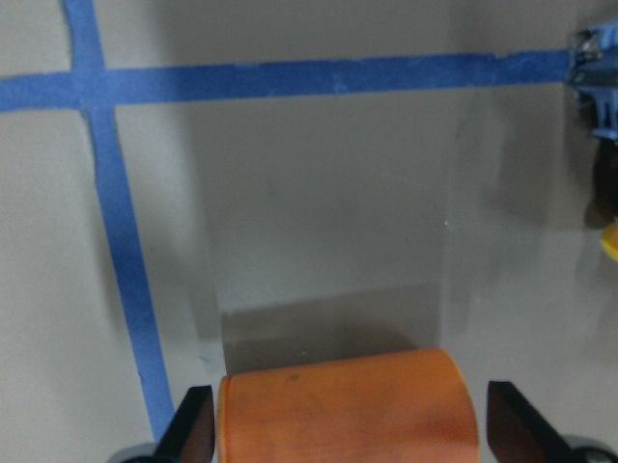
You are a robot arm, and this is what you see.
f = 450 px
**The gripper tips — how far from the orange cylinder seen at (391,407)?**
0.024m

